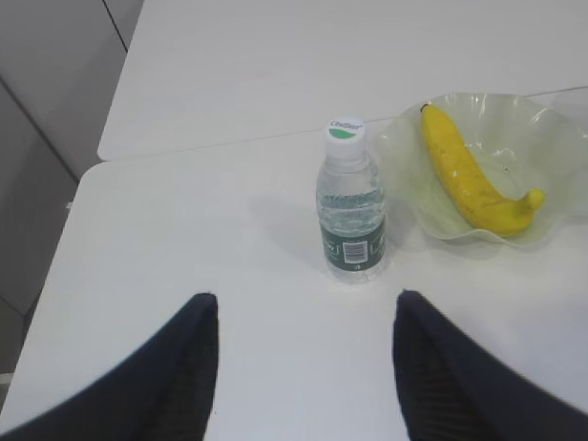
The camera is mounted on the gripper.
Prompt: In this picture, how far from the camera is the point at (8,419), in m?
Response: Roughly 0.427 m

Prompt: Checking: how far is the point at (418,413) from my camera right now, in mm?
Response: Roughly 102 mm

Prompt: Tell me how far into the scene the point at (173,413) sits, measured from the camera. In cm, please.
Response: Roughly 8.4 cm

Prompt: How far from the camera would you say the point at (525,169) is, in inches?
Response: Roughly 20.1 in

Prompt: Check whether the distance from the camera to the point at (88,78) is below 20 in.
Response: No

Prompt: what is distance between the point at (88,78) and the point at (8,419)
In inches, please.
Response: Roughly 38.2 in

